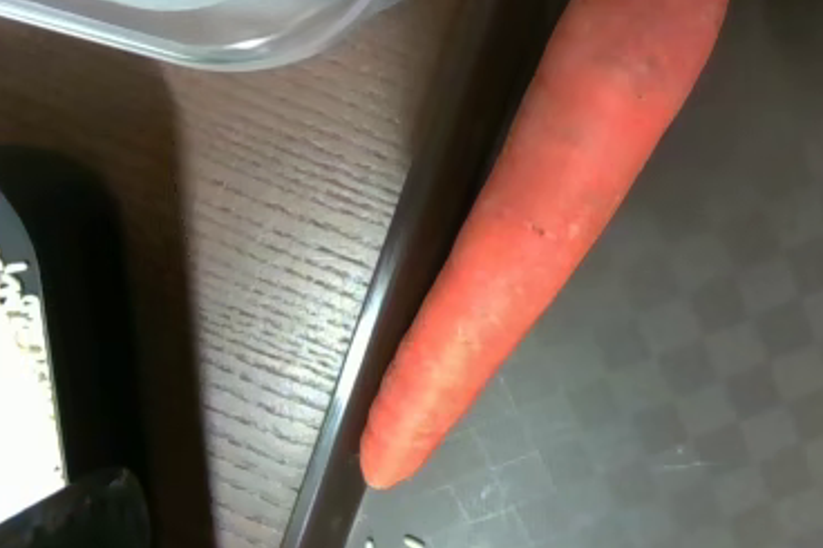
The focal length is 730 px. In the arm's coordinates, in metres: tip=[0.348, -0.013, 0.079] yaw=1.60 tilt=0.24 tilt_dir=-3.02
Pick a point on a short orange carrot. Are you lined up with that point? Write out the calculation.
Short orange carrot: pixel (636, 32)
Where the gripper would land: (493, 337)
Error right in the picture: about 0.026 m
Error up in the picture: about 0.063 m
Picture right, in the arm's axes = (cos(yaw), sin(yaw)) = (cos(1.60), sin(1.60)) = (-0.029, 1.000)
Picture up, in the arm's axes = (-sin(yaw), cos(yaw)) = (-1.000, -0.029)
Move = error right * picture right + error up * picture up = 0.026 * (-0.029, 1.000) + 0.063 * (-1.000, -0.029) = (-0.064, 0.024) m
Goal = tip + move = (0.348, -0.013) + (-0.064, 0.024) = (0.284, 0.011) m
Length of the move = sqrt((-0.064)^2 + 0.024^2) = 0.068 m
Lined up (within 0.02 m)? 0.068 >= 0.02, so no
